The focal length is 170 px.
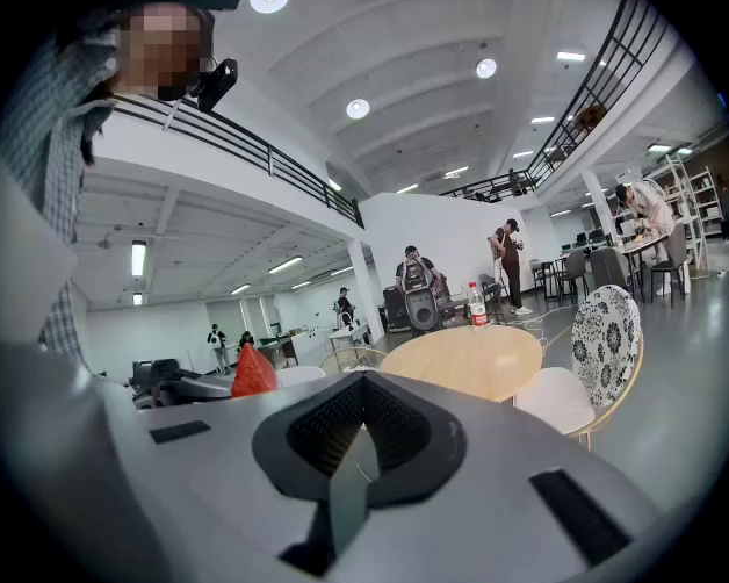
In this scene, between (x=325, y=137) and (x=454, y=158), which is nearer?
(x=325, y=137)

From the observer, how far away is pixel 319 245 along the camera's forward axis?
162.34 inches

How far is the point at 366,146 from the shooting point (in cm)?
420.7

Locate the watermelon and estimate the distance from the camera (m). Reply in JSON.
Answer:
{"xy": [253, 375], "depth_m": 0.157}

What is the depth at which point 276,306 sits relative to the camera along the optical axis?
227.00 inches

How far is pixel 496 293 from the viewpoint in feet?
6.234

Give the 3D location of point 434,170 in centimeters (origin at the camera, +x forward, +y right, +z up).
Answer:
(506.1, 241.0, 415.8)

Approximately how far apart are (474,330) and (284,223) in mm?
3037

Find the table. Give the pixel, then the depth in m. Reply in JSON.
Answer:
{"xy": [462, 358], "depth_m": 0.522}

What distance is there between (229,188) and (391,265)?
3391 millimetres

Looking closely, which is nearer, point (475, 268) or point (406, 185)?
point (475, 268)

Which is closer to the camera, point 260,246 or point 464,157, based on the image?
point 260,246

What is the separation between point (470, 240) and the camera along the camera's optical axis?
10.987 ft

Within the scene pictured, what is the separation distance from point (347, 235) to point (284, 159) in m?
1.834

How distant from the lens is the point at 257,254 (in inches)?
130.82

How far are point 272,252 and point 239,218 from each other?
147.2 cm

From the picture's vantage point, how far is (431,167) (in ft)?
16.589

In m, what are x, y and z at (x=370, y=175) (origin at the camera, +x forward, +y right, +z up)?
(5.404, 0.218, 3.990)

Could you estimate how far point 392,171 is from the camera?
17.752 ft
